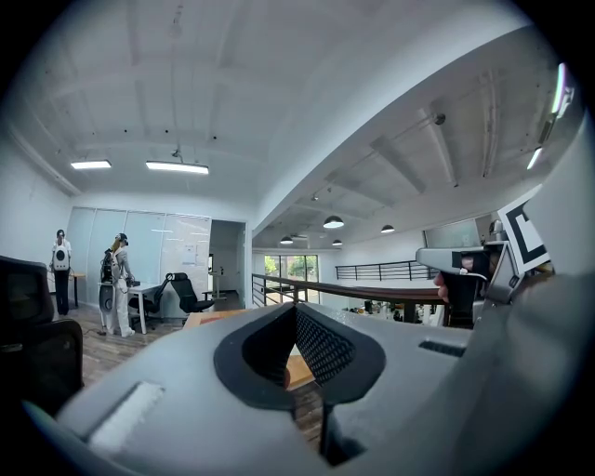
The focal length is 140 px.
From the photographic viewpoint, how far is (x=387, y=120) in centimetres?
75.2

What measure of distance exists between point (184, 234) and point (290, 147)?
284.0 cm

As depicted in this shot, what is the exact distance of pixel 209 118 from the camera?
177.9 cm

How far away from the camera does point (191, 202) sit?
285.7 centimetres

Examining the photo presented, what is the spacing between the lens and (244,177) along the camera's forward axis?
3459 mm

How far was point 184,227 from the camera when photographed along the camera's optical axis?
8.852 ft

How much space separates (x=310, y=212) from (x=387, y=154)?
3623mm

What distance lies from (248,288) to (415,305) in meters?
3.279

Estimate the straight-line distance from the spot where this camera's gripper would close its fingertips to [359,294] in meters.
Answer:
0.940

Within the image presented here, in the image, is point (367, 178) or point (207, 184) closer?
point (207, 184)

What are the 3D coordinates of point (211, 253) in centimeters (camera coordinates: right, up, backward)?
(-340.8, -76.8, -524.5)

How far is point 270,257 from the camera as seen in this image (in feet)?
22.315

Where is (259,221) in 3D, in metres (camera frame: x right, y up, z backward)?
(-0.770, 0.287, -3.040)

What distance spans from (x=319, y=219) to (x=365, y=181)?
3102mm

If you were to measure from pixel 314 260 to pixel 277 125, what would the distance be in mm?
7123

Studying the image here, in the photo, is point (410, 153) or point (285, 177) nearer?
point (285, 177)

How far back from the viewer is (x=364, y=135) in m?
0.916

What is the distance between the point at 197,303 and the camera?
224.0cm

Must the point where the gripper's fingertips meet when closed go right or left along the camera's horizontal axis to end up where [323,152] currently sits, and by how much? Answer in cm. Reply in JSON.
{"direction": "right", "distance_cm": 27.3}

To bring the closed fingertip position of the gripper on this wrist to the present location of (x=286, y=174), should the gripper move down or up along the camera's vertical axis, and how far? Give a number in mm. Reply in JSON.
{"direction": "up", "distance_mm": 947}

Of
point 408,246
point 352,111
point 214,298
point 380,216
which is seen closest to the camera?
point 352,111

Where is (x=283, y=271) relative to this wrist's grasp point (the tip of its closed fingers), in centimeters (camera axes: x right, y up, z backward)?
(-60.8, -182.9, -699.2)

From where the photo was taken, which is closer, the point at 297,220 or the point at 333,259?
the point at 297,220

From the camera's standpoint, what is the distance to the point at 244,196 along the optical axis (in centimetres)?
354.7

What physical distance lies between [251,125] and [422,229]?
6552 mm

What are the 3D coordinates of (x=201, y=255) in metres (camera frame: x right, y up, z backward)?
(-2.091, -0.461, -2.794)

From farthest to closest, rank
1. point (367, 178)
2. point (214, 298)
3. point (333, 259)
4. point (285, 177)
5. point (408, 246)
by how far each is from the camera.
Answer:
point (333, 259)
point (408, 246)
point (214, 298)
point (367, 178)
point (285, 177)
